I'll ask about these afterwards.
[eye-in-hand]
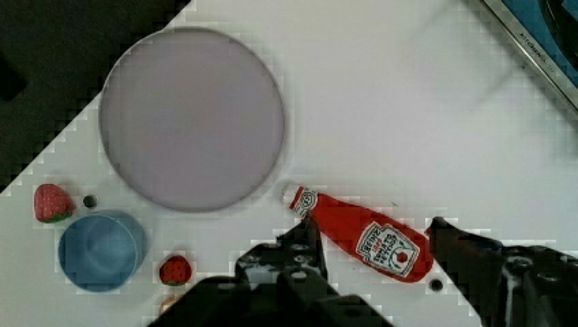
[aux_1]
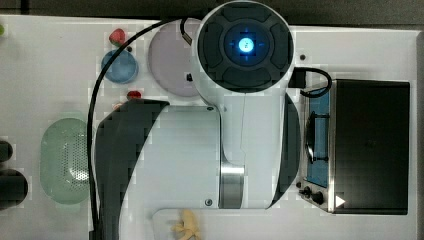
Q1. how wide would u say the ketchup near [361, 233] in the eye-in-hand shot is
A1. The estimated width of the ketchup near [361, 233] in the eye-in-hand shot is 6.0 cm.

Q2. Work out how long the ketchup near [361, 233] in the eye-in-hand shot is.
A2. The object referred to as the ketchup near [361, 233] in the eye-in-hand shot is roughly 21.2 cm long.

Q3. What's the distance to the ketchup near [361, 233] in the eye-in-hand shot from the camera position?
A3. The camera is separated from the ketchup near [361, 233] in the eye-in-hand shot by 54.5 cm.

